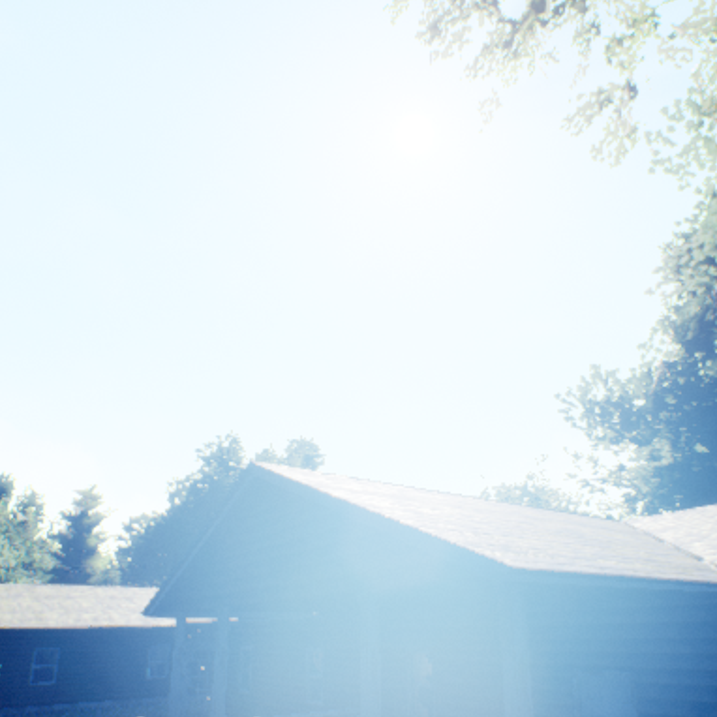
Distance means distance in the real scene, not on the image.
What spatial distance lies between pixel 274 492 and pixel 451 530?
4770 mm

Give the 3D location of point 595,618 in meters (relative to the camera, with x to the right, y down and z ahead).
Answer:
(4.25, 4.67, 9.87)

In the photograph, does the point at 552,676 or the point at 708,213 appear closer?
the point at 552,676

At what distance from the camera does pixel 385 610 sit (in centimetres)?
1474

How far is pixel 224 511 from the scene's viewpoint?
10856mm

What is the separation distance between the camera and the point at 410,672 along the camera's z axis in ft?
44.2

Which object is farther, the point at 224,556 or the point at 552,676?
the point at 224,556

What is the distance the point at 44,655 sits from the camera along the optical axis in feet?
114

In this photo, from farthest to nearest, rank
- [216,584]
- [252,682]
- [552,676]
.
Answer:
[252,682] → [216,584] → [552,676]

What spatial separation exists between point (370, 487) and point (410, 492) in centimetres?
93

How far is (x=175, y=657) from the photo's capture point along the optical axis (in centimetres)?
1271

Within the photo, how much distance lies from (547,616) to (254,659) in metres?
13.3

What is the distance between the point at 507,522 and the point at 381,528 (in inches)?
111

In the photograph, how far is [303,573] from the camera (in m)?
8.99

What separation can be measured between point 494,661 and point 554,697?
1600mm

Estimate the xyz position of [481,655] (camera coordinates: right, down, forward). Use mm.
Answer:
(2614, 6359, 11777)

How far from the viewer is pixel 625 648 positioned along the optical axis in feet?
30.3

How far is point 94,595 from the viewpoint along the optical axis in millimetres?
31538

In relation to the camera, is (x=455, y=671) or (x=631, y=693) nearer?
(x=631, y=693)

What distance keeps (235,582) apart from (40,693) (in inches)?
868

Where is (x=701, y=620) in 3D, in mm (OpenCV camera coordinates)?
(5297, 4059, 8411)

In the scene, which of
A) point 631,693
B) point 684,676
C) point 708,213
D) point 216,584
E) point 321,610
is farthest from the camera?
point 708,213

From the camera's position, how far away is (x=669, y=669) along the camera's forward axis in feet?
28.1
